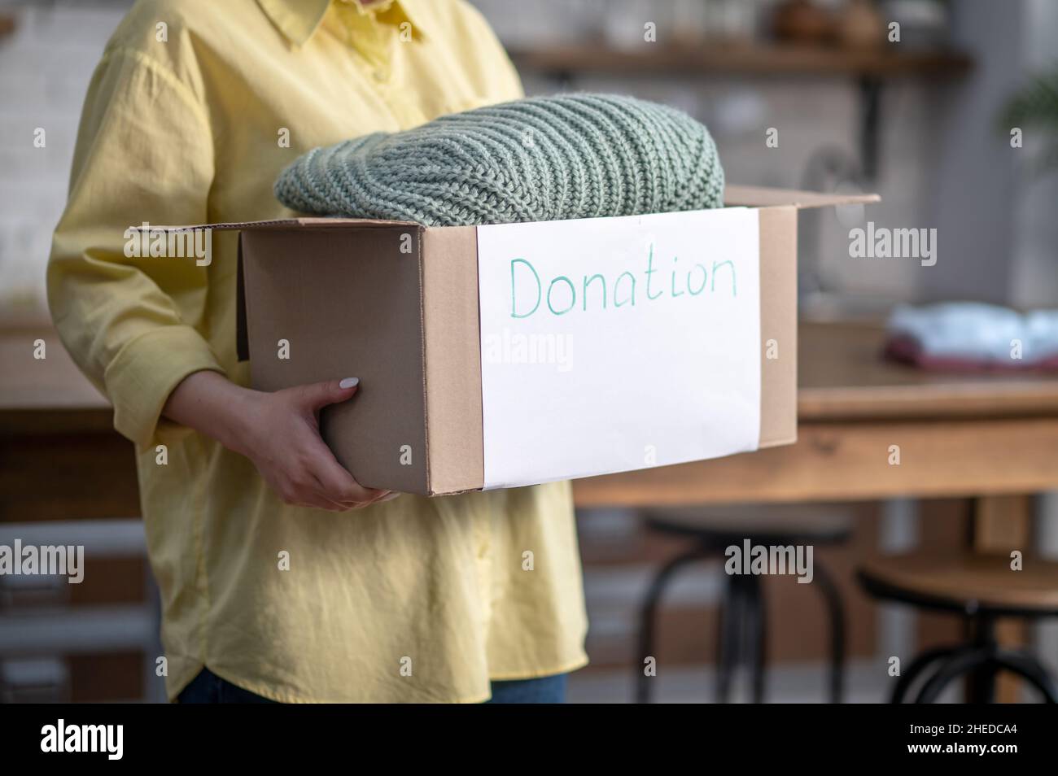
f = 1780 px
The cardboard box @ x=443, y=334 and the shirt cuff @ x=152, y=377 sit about 0.3 metres from each other.
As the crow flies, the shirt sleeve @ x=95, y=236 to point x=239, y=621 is 0.4 metres.
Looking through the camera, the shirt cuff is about 1.6 metres away.
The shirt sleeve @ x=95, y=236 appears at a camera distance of 1.6 metres.
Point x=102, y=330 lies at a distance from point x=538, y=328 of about 0.4 metres.
